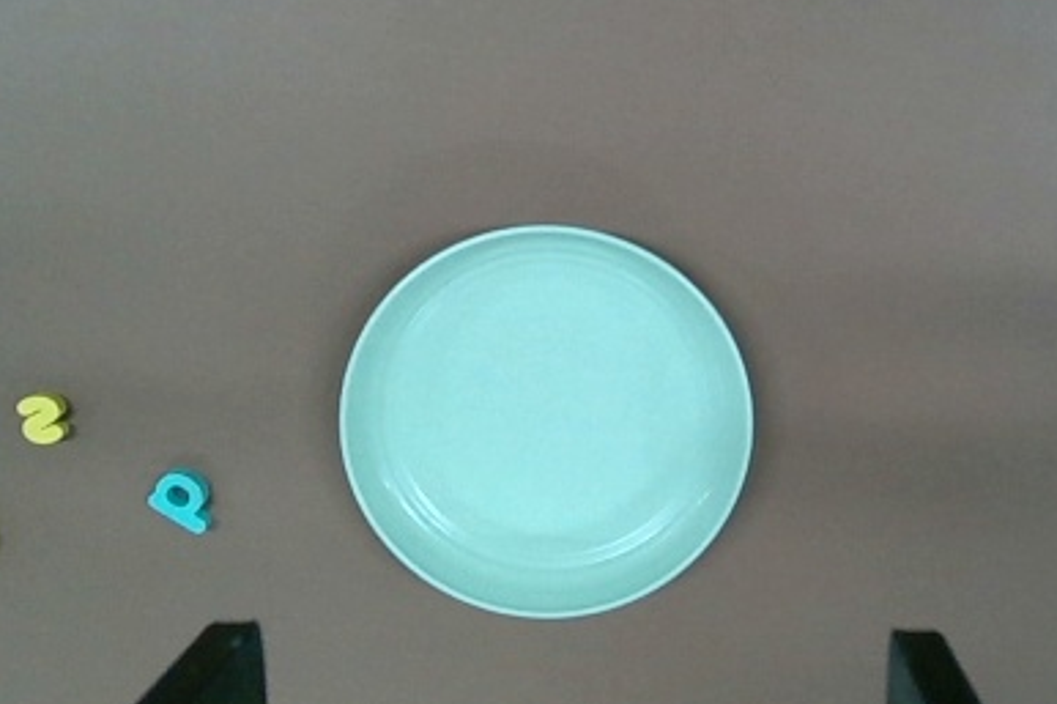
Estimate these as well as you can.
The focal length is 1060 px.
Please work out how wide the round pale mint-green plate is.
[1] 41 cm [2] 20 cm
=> [2] 20 cm
